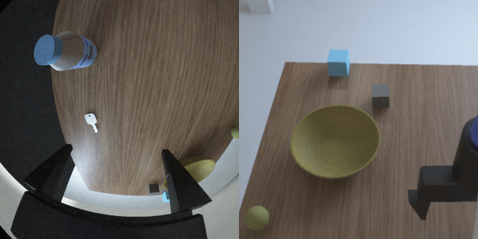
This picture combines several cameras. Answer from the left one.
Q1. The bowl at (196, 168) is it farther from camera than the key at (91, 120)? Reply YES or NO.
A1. YES.

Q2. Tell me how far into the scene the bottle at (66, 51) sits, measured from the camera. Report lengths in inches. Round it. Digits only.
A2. 3

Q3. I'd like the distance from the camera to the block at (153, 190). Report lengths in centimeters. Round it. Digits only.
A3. 32

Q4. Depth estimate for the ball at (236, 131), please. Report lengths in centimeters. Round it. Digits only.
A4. 16

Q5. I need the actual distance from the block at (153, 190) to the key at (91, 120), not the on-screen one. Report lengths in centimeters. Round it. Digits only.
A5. 34

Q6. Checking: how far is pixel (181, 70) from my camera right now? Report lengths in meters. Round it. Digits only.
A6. 0.15

